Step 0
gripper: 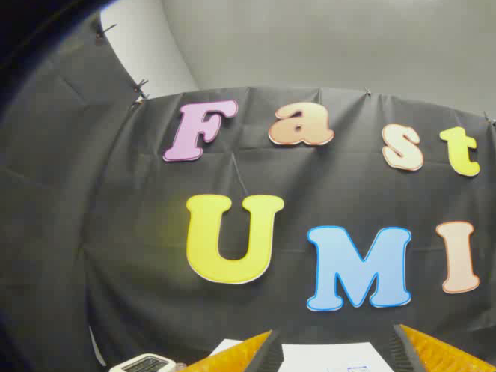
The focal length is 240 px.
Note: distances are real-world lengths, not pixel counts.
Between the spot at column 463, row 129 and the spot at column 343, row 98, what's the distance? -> 60.3 centimeters
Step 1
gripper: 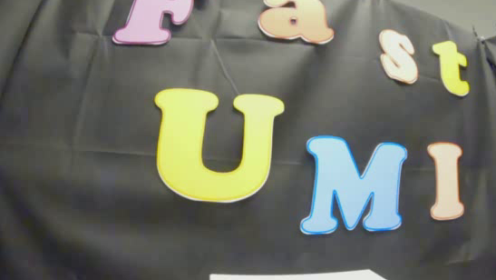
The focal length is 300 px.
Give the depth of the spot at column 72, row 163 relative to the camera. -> 66.5 centimeters
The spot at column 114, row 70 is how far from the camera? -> 75.9 centimeters
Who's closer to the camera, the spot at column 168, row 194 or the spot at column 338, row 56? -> the spot at column 168, row 194
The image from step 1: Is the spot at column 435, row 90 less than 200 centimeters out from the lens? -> yes
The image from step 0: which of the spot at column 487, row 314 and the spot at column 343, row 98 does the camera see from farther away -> the spot at column 343, row 98
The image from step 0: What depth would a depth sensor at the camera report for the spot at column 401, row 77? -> 175.3 centimeters
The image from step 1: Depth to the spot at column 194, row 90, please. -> 78.8 centimeters
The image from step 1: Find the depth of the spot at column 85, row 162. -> 67.7 centimeters
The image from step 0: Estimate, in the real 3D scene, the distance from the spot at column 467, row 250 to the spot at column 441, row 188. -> 30.1 centimeters
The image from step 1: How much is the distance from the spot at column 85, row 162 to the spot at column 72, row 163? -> 3.8 centimeters
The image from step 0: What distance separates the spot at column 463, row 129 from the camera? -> 76.1 centimeters
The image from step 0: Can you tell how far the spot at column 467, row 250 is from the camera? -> 56.2 centimeters
